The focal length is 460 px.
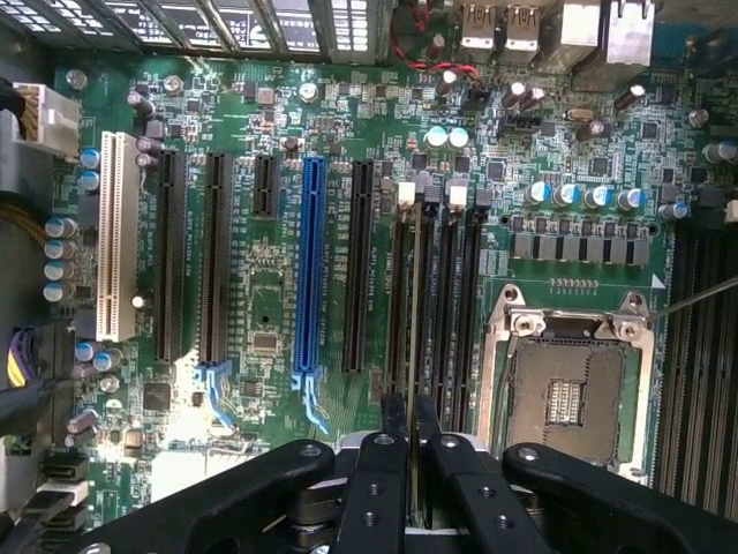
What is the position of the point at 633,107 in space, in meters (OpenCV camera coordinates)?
(0.115, -0.076, 0.195)

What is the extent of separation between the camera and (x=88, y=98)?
7.50 inches

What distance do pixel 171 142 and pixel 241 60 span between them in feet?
0.15

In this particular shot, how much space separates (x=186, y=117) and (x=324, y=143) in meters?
0.06

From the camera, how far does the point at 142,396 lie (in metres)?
0.20

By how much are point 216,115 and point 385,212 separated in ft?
0.27

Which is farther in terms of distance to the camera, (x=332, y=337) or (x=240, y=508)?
(x=332, y=337)

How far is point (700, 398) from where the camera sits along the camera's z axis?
0.656ft

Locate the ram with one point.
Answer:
(412, 336)

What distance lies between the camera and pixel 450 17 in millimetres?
180

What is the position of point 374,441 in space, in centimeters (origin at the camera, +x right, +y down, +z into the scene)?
(0.2, 4.0, 11.4)

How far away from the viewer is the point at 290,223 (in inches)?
7.67

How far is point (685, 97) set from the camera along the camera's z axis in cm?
19.5

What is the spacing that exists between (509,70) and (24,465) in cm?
26.6

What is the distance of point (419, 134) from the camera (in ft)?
0.64

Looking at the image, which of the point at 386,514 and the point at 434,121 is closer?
the point at 386,514

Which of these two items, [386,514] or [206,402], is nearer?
[386,514]

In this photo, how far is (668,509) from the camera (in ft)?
0.26
